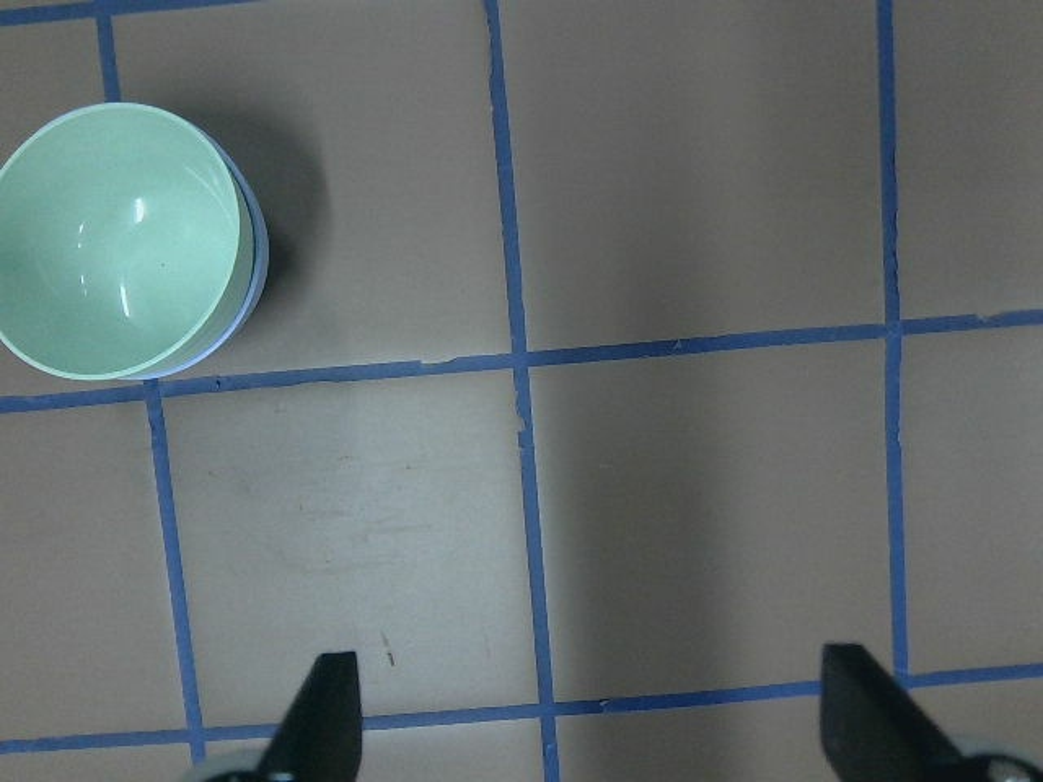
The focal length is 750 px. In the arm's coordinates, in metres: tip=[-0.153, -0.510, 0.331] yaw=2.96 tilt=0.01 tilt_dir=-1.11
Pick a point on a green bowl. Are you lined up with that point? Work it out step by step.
Green bowl: pixel (114, 237)
Where the gripper would land: (549, 433)
Gap right in the image ≈ -0.271 m
Gap up in the image ≈ 0.128 m
Image right, in the arm's axes = (cos(yaw), sin(yaw)) = (cos(2.96), sin(2.96)) = (-0.984, 0.181)
Image up, in the arm's axes = (-sin(yaw), cos(yaw)) = (-0.181, -0.984)
Move = gap right · image right + gap up · image up = -0.271 · (-0.984, 0.181) + 0.128 · (-0.181, -0.984) = (0.243, -0.175) m
Target = tip + move = (-0.153, -0.510) + (0.243, -0.175) = (0.090, -0.685) m
Distance to move = √(0.243² + (-0.175)²) = 0.299 m
Lined up (within 0.02 m)? 0.299 ≥ 0.02, so no
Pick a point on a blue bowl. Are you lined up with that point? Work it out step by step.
Blue bowl: pixel (255, 269)
Where the gripper would land: (549, 433)
Gap right in the image ≈ -0.168 m
Gap up in the image ≈ 0.104 m
Image right, in the arm's axes = (cos(yaw), sin(yaw)) = (cos(2.96), sin(2.96)) = (-0.984, 0.181)
Image up, in the arm's axes = (-sin(yaw), cos(yaw)) = (-0.181, -0.984)
Move = gap right · image right + gap up · image up = -0.168 · (-0.984, 0.181) + 0.104 · (-0.181, -0.984) = (0.146, -0.133) m
Target = tip + move = (-0.153, -0.510) + (0.146, -0.133) = (-0.007, -0.643) m
Distance to move = √(0.146² + (-0.133)²) = 0.197 m
Lined up (within 0.02 m)? 0.197 ≥ 0.02, so no
